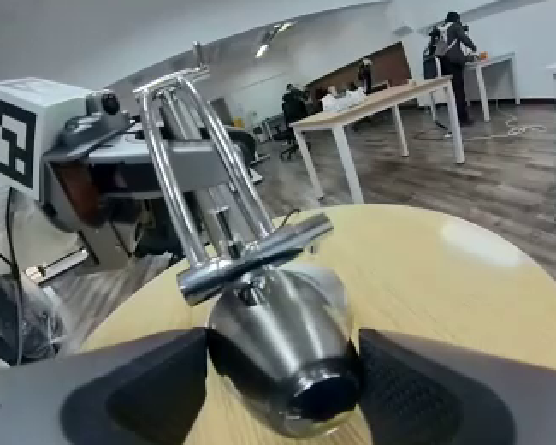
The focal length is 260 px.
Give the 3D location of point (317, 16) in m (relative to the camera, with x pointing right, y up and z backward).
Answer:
(0.681, 3.464, -3.574)

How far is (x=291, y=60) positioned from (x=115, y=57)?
4.038 m

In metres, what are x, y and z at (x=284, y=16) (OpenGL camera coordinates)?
(0.113, 3.075, -3.189)

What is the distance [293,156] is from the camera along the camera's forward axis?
4.854 m

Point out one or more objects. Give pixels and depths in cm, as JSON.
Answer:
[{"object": "tabletop", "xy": [478, 272], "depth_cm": 21.9}, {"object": "rods", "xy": [230, 158], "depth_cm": 14.4}]

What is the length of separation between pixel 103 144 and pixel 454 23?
406.4 cm

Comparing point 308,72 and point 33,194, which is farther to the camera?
point 308,72

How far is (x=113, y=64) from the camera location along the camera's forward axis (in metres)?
2.837

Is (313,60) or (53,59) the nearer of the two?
(53,59)

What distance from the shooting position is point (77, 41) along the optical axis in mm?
2558

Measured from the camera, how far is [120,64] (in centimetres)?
286.3

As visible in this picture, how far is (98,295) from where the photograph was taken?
7.537 feet

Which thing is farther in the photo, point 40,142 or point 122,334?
point 122,334

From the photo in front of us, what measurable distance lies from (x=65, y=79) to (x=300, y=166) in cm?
376.0

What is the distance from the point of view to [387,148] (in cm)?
315.0

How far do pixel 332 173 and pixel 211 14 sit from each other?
2.853 meters

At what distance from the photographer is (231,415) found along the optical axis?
0.635 feet

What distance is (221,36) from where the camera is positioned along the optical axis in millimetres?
3093
